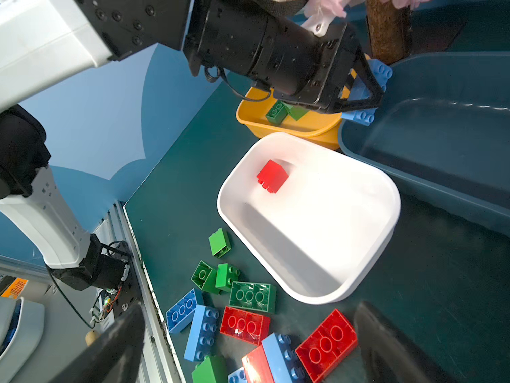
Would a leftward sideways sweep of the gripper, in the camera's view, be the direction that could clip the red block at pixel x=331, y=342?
no
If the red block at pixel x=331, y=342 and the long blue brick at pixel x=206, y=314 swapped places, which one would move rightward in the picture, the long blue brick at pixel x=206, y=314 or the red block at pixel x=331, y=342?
the long blue brick
